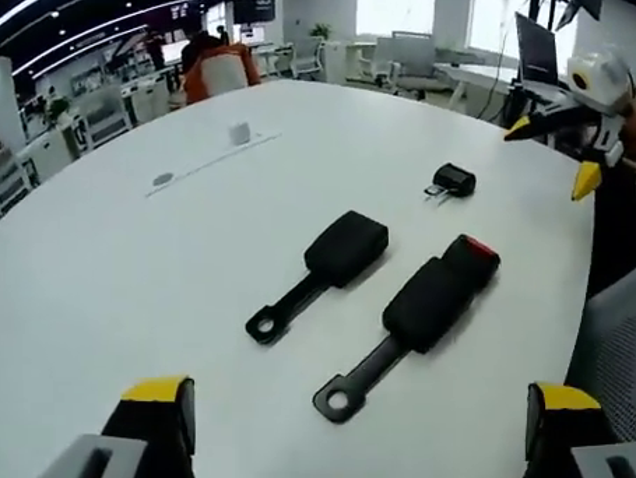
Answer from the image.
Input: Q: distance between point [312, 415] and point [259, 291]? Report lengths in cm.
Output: 12.1 cm
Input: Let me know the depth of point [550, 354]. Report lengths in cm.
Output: 18.2 cm
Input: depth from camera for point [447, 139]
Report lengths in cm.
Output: 53.0 cm
